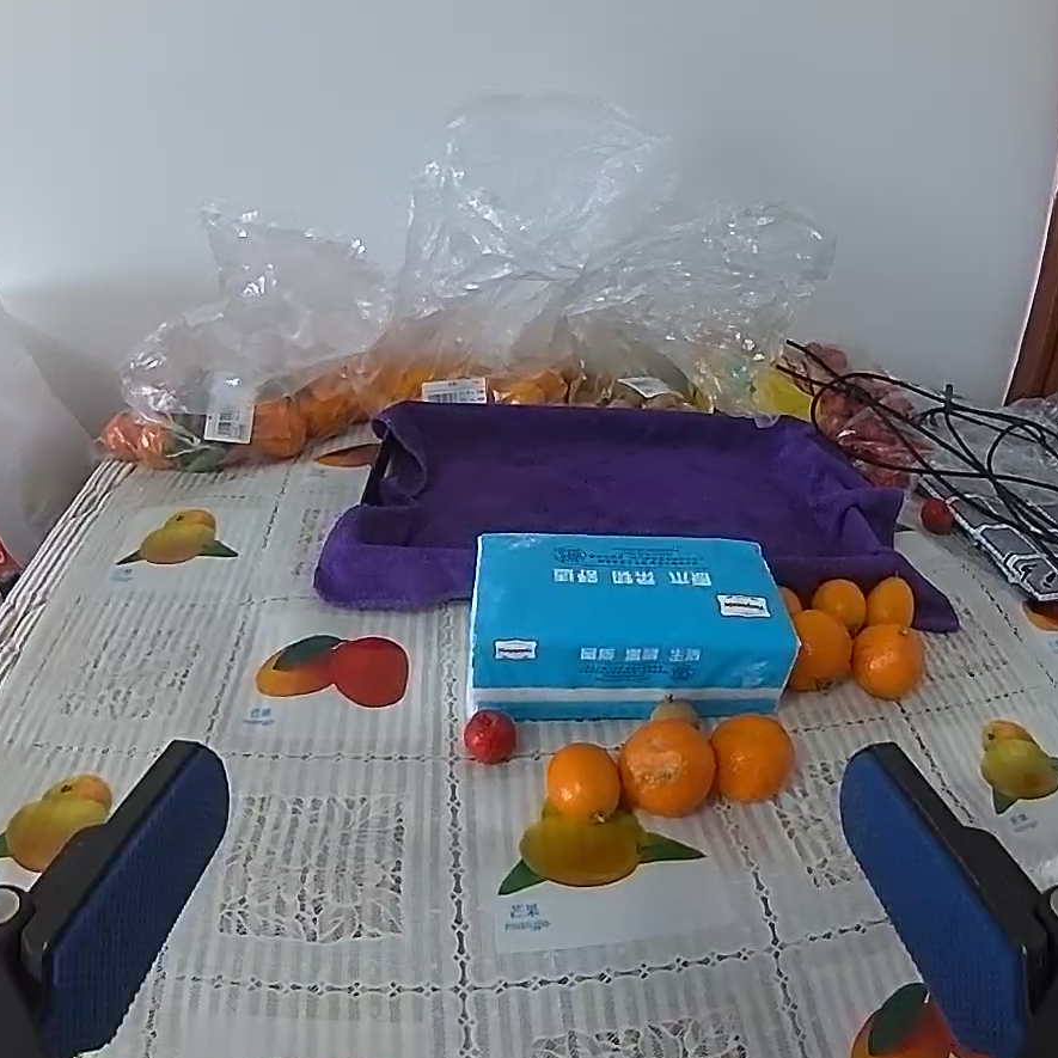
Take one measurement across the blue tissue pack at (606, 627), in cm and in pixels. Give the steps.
True size ≈ 15.3 cm
Opposite edges: (470, 625), (793, 630)
Size in the image = √((793 - 470)² + (630 - 625)²) = 323 px
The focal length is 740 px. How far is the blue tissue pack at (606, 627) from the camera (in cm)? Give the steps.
Distance from the camera = focal length · true size / size in the image = 740 · 15.3 / 323 = 35.1 cm
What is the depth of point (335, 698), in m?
0.365
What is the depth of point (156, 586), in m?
0.429
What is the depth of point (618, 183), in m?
0.502
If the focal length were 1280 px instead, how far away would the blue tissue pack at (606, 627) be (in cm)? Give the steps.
Distance from the camera = focal length · true size / size in the image = 1280 · 15.3 / 323 = 60.6 cm
